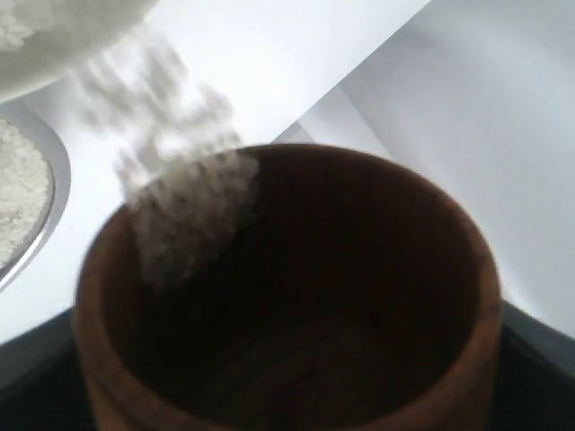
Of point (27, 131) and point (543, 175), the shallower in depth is point (27, 131).
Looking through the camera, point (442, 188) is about 55.8 cm away.
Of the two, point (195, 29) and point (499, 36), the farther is point (499, 36).
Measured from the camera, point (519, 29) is 57.4 cm away.
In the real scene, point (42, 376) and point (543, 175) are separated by 59.3 cm, point to point.
